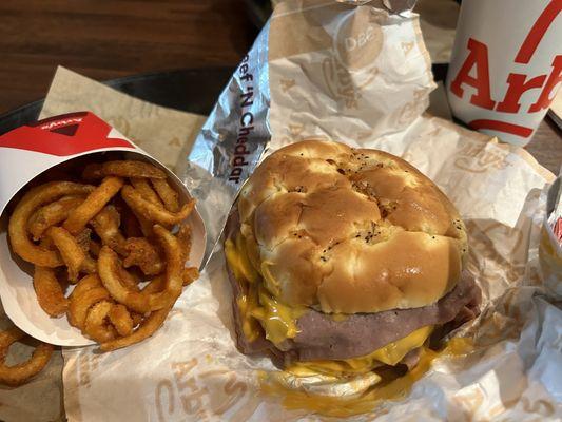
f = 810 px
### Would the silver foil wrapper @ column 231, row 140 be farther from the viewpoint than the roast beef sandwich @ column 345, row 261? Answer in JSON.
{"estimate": true}

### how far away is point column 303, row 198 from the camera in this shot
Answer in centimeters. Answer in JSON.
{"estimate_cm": 37.3}

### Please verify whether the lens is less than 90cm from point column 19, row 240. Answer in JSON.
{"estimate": true}

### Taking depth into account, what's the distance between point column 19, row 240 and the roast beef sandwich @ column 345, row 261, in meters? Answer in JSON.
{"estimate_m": 0.150}

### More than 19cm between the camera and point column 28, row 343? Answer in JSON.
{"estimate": true}

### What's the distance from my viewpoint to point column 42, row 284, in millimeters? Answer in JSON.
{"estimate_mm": 380}

